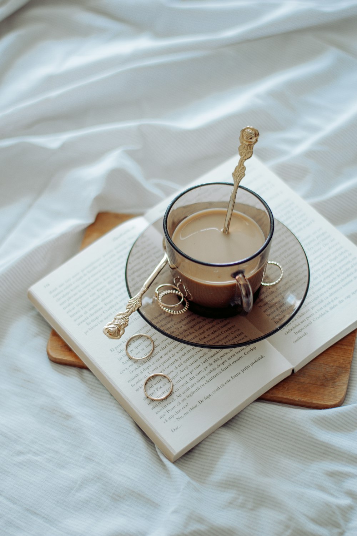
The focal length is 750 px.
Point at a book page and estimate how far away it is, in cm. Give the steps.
Position in the image: (181, 361)
Opposite edges: (52, 273), (232, 415)
Apparent span = sqrt((232 - 52)^2 + (415 - 273)^2) = 229 px
Real span ≈ 17.7 cm
Distance from the camera = focal length * real span / apparent span = 750 * 17.7 / 229 = 58.0 cm
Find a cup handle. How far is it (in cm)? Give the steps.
Position in the image: (244, 291)
Opposite edges: (239, 271), (249, 312)
Apparent span = sqrt((249 - 239)^2 + (312 - 271)^2) = 42 px
Real span ≈ 3.0 cm
Distance from the camera = focal length * real span / apparent span = 750 * 3.0 / 42 = 53.6 cm
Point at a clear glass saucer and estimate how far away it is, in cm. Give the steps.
Position in the image: (235, 326)
Opposite edges: (129, 292), (305, 295)
Apparent span = sqrt((305 - 129)^2 + (295 - 292)^2) = 176 px
Real span ≈ 13.8 cm
Distance from the camera = focal length * real span / apparent span = 750 * 13.8 / 176 = 58.8 cm
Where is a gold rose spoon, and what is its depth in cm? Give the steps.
Position in the image: (240, 169)
Opposite edges: (224, 231), (251, 126)
Apparent span = sqrt((251 - 224)^2 + (231 - 126)^2) = 108 px
Real span ≈ 7.6 cm
Distance from the camera = focal length * real span / apparent span = 750 * 7.6 / 108 = 52.8 cm
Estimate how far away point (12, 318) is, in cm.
64.7
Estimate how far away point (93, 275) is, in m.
0.64
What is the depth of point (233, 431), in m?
0.58
